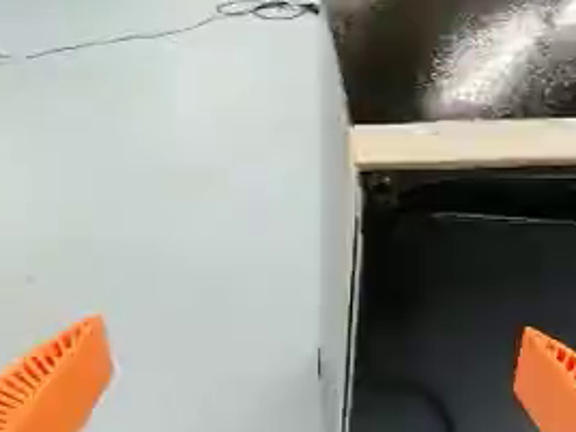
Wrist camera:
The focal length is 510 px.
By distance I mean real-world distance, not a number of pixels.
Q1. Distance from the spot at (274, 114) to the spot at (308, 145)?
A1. about 0.8 ft

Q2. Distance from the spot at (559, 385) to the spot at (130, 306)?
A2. about 4.1 ft

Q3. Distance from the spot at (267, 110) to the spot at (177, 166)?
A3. about 1.5 ft

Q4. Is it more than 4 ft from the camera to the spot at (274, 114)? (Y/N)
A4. Y

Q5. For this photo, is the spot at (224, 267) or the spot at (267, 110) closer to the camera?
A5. the spot at (224, 267)

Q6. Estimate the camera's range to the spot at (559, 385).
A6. about 0.5 ft

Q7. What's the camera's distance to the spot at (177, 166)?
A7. about 5.7 ft

